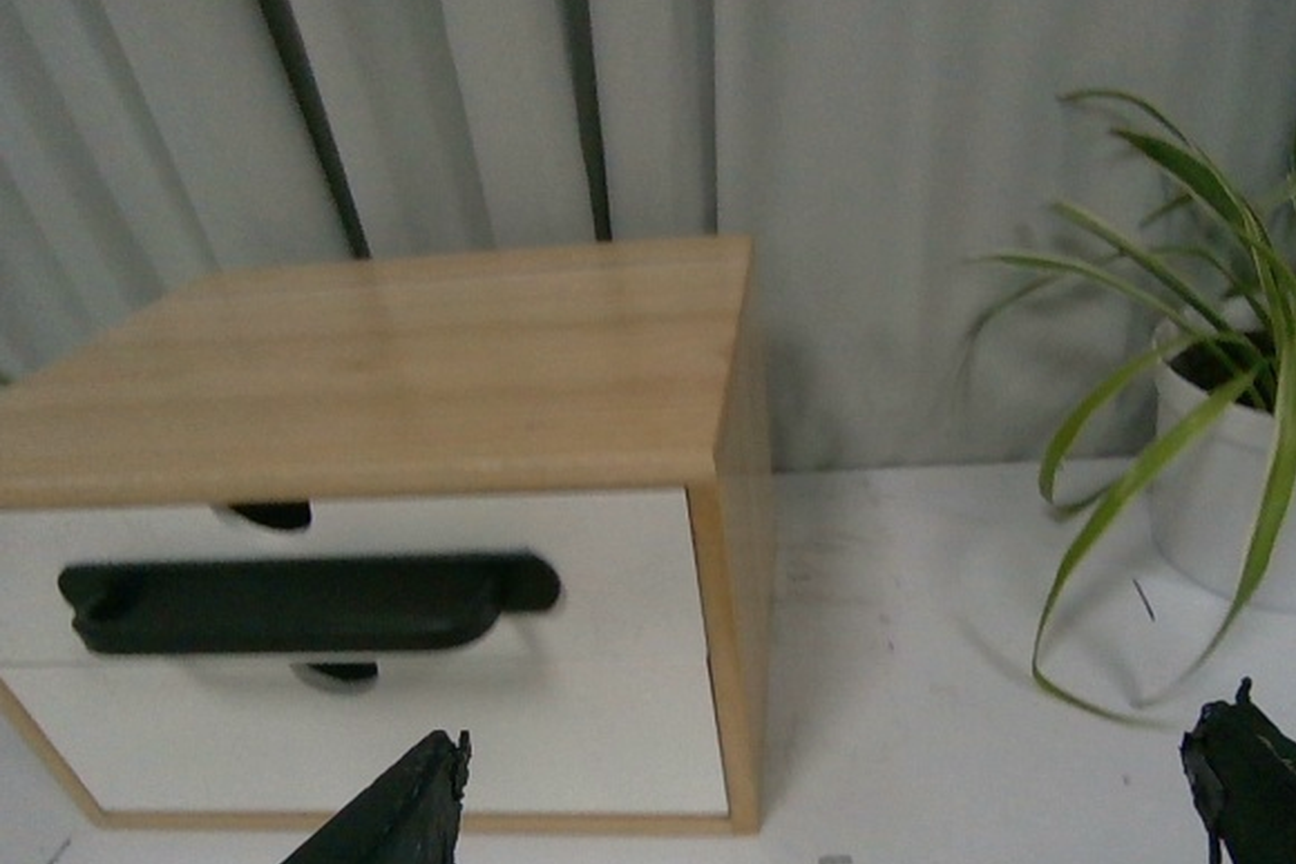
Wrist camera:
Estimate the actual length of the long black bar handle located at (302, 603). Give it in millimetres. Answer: 188 millimetres
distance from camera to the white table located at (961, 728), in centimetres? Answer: 48.0 centimetres
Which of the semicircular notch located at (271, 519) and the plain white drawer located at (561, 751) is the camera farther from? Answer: The plain white drawer
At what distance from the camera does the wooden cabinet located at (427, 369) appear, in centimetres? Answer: 39.6 centimetres
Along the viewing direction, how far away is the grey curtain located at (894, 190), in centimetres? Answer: 56.1 centimetres
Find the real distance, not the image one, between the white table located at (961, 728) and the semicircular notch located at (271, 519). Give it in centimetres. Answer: 35.2 centimetres
